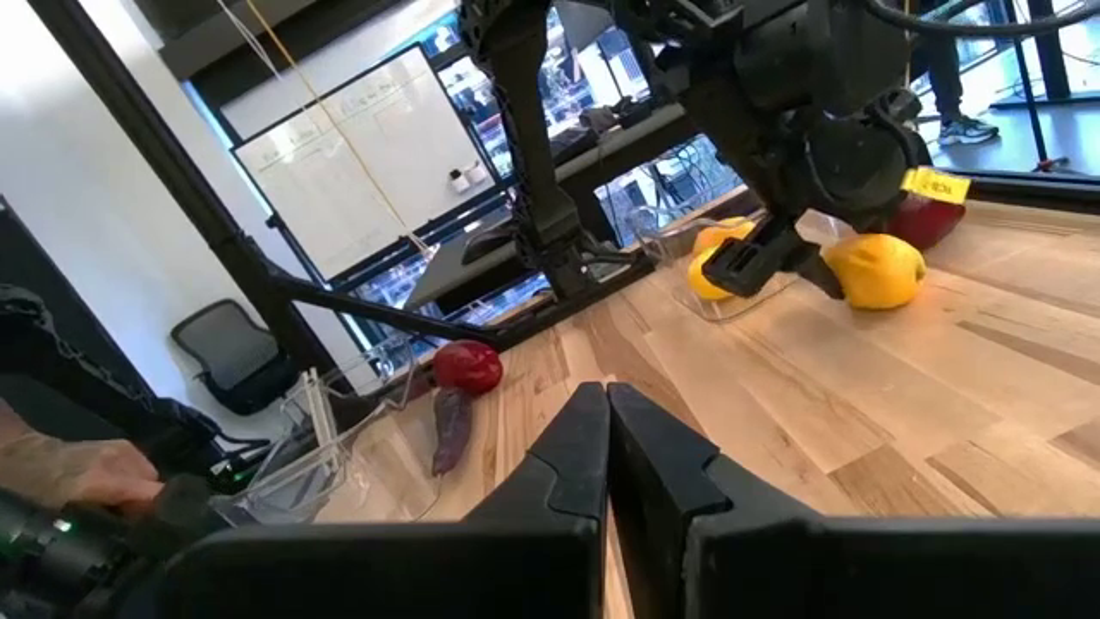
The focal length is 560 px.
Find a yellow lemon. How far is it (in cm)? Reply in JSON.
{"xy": [877, 263], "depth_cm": 41.2}
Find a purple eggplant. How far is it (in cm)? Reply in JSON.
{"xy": [452, 403], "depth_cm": 64.2}
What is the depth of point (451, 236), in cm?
323.5
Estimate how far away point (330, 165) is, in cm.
313.9
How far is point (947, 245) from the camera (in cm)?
45.7
